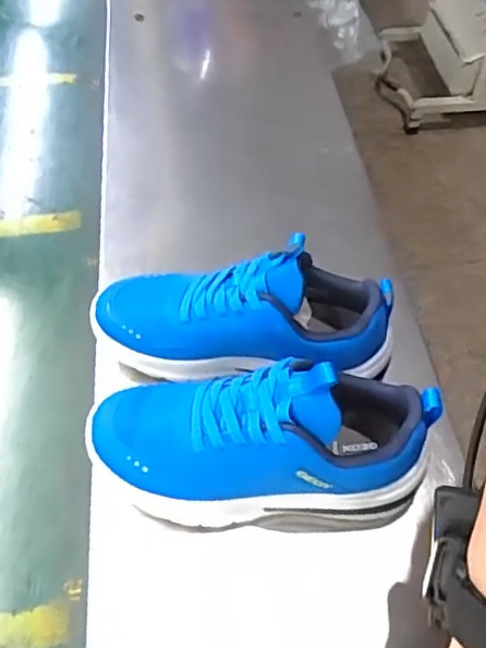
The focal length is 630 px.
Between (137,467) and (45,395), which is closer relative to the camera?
(137,467)

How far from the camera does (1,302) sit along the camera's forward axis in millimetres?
568

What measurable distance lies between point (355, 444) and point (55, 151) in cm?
44.3

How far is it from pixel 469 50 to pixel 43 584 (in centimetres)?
162.4

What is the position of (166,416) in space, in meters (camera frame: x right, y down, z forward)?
(-0.050, 0.059, 0.426)

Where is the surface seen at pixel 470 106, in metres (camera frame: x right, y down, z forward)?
(0.625, -0.598, 1.637)

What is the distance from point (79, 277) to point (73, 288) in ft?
0.044

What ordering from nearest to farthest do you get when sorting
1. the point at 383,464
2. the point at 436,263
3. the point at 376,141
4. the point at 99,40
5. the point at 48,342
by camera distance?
the point at 383,464 < the point at 48,342 < the point at 99,40 < the point at 436,263 < the point at 376,141

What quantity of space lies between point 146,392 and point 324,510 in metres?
0.142

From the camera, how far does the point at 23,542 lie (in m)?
0.463

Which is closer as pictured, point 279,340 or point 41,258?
point 279,340

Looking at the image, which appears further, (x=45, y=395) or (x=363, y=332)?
(x=45, y=395)

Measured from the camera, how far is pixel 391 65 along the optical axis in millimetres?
1814

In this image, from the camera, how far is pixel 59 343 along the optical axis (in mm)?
551

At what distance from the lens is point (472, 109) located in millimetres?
1663

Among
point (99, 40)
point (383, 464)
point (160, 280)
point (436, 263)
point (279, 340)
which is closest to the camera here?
point (383, 464)

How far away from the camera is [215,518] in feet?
1.401

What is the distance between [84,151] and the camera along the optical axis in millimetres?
657

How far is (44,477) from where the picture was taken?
49.1 centimetres

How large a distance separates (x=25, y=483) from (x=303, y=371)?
0.236 meters

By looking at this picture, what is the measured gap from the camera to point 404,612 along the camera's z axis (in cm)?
41.0

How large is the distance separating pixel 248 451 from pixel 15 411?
8.65 inches

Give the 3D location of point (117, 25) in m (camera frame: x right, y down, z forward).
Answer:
(-0.156, -0.370, 0.753)
